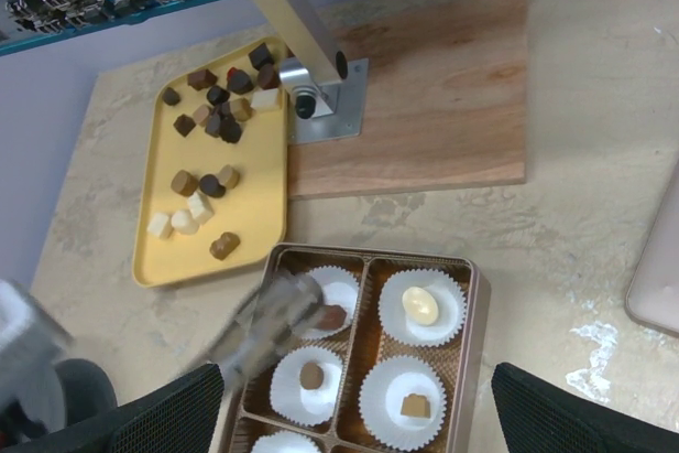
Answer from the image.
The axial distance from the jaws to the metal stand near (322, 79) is 39.3 centimeters.
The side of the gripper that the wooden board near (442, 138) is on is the right.
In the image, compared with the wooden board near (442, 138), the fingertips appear lower.
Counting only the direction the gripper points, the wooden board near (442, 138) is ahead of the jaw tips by 34.0 centimeters.
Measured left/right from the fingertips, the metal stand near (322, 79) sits 3.5 centimeters left.
